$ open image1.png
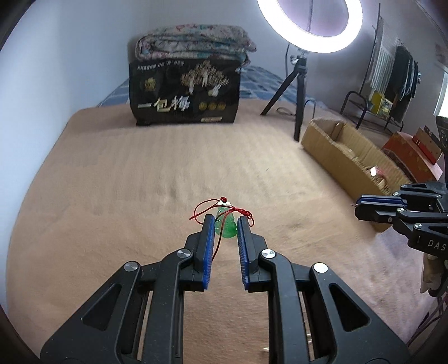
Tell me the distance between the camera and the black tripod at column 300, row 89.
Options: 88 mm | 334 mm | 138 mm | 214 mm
334 mm
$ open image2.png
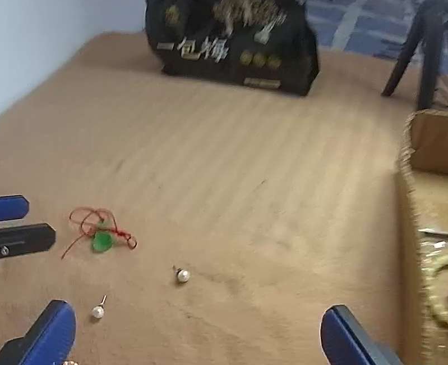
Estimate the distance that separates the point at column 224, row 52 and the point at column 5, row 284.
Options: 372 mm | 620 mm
372 mm
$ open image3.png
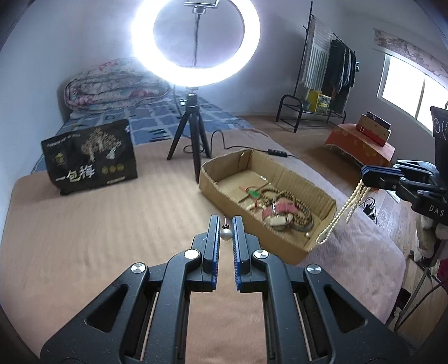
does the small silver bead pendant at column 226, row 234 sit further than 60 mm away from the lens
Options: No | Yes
Yes
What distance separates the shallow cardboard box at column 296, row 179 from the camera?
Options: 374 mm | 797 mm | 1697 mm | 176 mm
374 mm
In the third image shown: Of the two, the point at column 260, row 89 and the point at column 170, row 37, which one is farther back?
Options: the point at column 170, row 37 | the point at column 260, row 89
the point at column 260, row 89
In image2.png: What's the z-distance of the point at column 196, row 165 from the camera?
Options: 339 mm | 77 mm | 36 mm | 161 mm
339 mm
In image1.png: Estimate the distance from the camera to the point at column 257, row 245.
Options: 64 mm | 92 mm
92 mm
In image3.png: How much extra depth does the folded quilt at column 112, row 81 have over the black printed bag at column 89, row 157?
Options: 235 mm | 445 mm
445 mm
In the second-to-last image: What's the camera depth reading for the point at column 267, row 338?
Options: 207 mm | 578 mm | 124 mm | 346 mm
207 mm
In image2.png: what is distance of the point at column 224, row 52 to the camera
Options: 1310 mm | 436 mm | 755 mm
436 mm
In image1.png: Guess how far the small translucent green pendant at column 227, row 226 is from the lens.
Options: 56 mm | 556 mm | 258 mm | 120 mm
120 mm
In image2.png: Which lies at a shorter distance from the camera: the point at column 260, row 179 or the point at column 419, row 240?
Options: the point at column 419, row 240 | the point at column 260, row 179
the point at column 419, row 240
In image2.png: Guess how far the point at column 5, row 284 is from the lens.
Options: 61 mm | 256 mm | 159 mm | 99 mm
256 mm
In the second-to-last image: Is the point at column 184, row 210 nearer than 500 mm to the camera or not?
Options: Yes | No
Yes
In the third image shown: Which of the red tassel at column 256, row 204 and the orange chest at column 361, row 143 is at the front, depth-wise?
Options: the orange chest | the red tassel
the red tassel
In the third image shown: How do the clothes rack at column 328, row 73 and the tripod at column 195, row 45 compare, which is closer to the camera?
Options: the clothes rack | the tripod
the tripod
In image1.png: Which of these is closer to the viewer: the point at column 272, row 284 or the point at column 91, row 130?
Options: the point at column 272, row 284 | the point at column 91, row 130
the point at column 272, row 284
